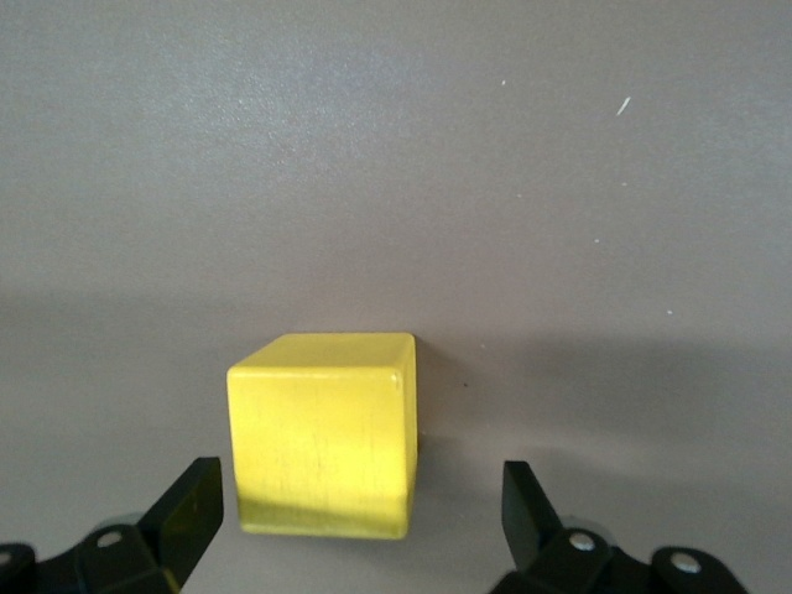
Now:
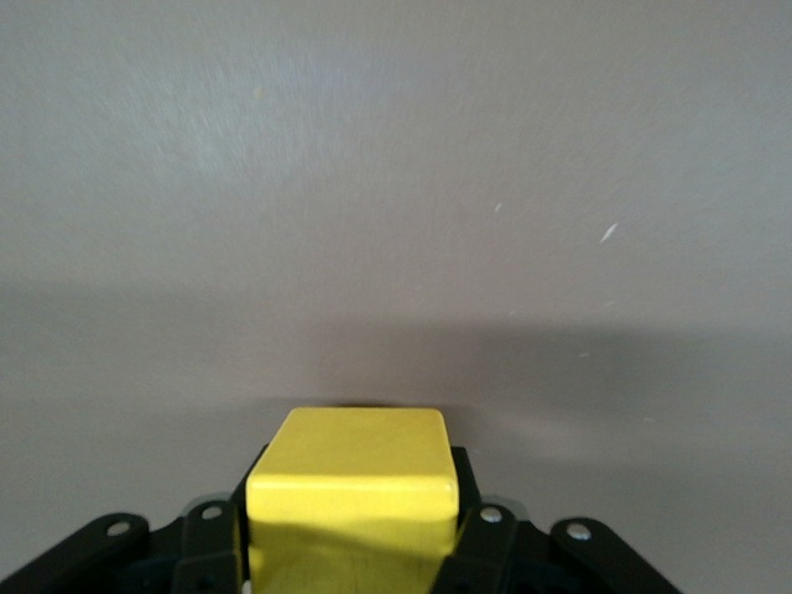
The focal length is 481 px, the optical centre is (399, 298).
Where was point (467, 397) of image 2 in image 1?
[470, 288]
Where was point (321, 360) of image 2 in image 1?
[322, 250]
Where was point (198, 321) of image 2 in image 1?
[203, 212]
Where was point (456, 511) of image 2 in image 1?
moved
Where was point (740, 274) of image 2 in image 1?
[768, 150]
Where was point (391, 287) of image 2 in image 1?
[392, 173]
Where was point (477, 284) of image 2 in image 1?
[479, 167]
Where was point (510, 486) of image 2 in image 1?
[516, 384]
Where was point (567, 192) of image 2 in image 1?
[574, 66]
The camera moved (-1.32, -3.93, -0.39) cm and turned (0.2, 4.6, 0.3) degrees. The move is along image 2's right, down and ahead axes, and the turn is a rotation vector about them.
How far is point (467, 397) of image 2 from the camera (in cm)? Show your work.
Match in image 1: (470, 288)
Lens distortion: small
Without the rotation = (470, 288) rotated by (-0.2, -4.6, -0.3) degrees = (431, 289)
Parallax in y = 289 − 397 = -108 px
Pixels from centre = 289 − 298 = -9 px
Depth = (focal length × move down − pixels from centre × move ahead) / parallax = (481 × (-3.93) − (-9) × (-0.39)) / (-108) = (-1890.33 − 3.51) / (-108) = -1893.84 / (-108) = 17.5 cm
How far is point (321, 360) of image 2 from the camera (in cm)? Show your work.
Match in image 1: (322, 250)
Lens distortion: small
Without the rotation = (322, 250) rotated by (-0.2, -4.6, -0.3) degrees = (282, 251)
Parallax in y = 251 − 360 = -109 px
Pixels from centre = 251 − 298 = -47 px
Depth = (focal length × move down − pixels from centre × move ahead) / parallax = (481 × (-3.93) − (-47) × (-0.39)) / (-109) = (-1890.33 − 18.33) / (-109) = -1908.66 / (-109) = 17.5 cm
